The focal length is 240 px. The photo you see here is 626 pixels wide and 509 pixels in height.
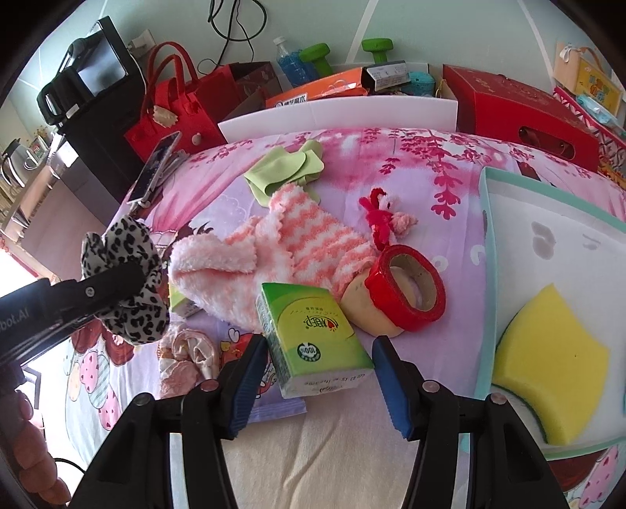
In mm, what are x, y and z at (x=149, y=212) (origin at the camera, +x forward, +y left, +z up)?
(310, 271, 104)

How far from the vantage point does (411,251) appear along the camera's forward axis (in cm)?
15.5

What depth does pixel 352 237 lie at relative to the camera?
0.191 metres

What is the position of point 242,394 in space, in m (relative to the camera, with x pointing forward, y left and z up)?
(0.078, 0.027, -0.043)

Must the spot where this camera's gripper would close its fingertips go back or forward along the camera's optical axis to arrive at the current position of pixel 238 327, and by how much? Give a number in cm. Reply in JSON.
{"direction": "forward", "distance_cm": 3.3}

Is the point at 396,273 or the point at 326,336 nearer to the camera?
the point at 326,336

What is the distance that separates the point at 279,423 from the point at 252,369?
0.071 m

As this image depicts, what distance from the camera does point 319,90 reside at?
0.961 feet

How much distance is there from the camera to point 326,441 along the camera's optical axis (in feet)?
0.402

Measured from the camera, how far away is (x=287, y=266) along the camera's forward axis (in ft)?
0.559

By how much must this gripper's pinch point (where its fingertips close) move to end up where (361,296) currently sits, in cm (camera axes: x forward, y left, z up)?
(1.8, -2.6, 2.4)

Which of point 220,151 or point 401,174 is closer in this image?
point 401,174

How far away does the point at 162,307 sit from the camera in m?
0.117

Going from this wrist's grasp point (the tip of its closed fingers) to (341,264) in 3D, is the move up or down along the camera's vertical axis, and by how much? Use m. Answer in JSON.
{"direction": "up", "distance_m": 0.045}

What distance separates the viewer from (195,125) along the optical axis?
371 millimetres

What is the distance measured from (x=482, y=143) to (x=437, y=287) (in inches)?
9.36

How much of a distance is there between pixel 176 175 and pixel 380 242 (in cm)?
38.3

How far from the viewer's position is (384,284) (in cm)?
13.2

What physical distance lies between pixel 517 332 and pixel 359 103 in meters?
0.333

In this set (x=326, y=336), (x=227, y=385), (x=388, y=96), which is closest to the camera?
(x=227, y=385)

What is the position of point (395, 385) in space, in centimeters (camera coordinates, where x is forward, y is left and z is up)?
(8.0, -2.9, -4.1)

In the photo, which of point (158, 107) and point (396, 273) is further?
point (158, 107)

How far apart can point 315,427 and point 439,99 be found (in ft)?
1.283

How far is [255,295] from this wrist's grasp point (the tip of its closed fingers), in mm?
58

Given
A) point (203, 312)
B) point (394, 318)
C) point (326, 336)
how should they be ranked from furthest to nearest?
point (203, 312), point (394, 318), point (326, 336)

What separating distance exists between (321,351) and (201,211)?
0.246m

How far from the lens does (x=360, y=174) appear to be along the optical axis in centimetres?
23.1
